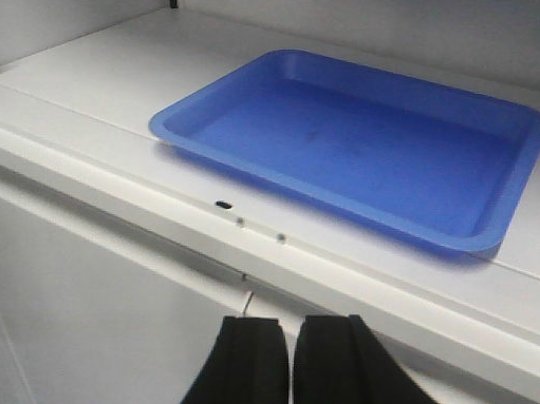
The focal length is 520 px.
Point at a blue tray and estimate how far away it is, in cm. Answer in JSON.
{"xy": [424, 161], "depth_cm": 50.1}
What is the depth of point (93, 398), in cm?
74.4
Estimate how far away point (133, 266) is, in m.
0.487
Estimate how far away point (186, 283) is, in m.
0.458
